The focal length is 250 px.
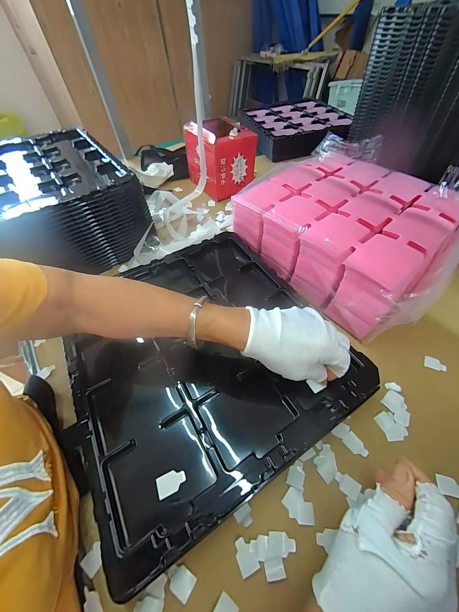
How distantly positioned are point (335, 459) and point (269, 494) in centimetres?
8.4

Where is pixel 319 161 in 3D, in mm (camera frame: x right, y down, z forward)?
(190, -310, 496)

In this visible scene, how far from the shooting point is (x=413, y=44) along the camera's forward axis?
0.389 metres

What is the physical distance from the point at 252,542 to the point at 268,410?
13.3 centimetres

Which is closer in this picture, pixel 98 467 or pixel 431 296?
pixel 98 467

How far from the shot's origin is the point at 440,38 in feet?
1.168

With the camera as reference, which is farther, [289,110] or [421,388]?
[289,110]

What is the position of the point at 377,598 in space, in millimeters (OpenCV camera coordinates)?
(99, 191, 178)

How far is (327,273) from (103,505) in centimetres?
37.4

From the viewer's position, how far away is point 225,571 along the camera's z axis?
0.256 metres

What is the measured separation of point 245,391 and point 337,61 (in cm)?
226.9

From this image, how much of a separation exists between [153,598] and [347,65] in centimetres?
241.1

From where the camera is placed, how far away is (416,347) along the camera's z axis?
1.181 ft

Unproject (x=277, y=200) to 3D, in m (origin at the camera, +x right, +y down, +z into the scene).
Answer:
(0.088, -0.194, 0.431)

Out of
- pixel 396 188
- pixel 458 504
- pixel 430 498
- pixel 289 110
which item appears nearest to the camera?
pixel 430 498

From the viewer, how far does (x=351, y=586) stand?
0.186m

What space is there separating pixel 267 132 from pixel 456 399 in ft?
2.699

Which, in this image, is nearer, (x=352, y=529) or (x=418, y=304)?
(x=352, y=529)

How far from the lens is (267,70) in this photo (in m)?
1.922

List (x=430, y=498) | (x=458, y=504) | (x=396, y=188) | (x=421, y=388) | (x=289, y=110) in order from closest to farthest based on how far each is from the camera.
(x=430, y=498), (x=458, y=504), (x=421, y=388), (x=396, y=188), (x=289, y=110)

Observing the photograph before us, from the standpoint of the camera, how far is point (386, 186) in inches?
16.95

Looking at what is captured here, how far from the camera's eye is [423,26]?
363mm

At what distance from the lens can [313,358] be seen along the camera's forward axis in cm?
25.6
